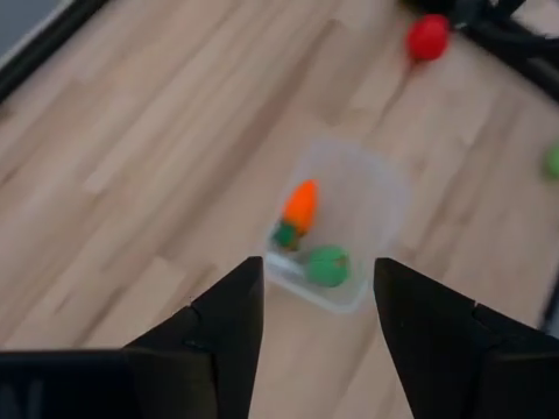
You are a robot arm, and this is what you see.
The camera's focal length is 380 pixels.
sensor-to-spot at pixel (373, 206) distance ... 50 centimetres
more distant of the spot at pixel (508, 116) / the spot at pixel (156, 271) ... the spot at pixel (508, 116)
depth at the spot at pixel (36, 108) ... 45 centimetres
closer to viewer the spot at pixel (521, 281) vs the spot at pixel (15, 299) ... the spot at pixel (15, 299)
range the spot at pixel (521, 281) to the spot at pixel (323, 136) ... 34 centimetres
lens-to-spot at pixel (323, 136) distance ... 51 centimetres
